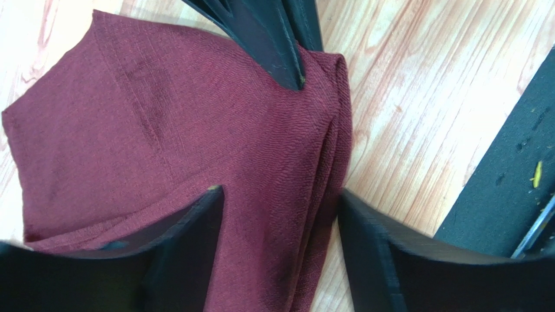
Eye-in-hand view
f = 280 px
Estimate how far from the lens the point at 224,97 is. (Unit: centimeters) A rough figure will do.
18 cm.
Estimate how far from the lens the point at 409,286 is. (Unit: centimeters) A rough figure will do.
7 cm.
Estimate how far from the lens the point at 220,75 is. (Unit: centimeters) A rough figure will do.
18 cm.
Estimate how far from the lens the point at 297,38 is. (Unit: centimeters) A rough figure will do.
11 cm.
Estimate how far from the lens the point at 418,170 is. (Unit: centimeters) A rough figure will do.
15 cm.
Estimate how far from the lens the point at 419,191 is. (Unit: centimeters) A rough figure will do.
15 cm.
